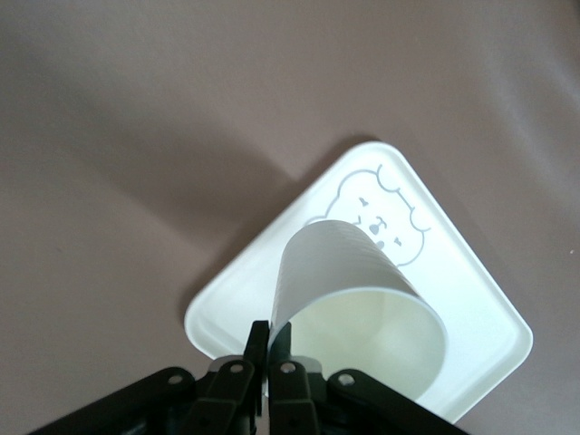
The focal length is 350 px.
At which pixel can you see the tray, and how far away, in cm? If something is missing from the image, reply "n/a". (x=479, y=299), 34.1 cm
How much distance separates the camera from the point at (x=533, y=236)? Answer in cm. Its depth is about 33.8 cm.
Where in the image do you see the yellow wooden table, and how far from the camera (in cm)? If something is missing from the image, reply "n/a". n/a
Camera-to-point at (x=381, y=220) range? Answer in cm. Maybe 29.1 cm.
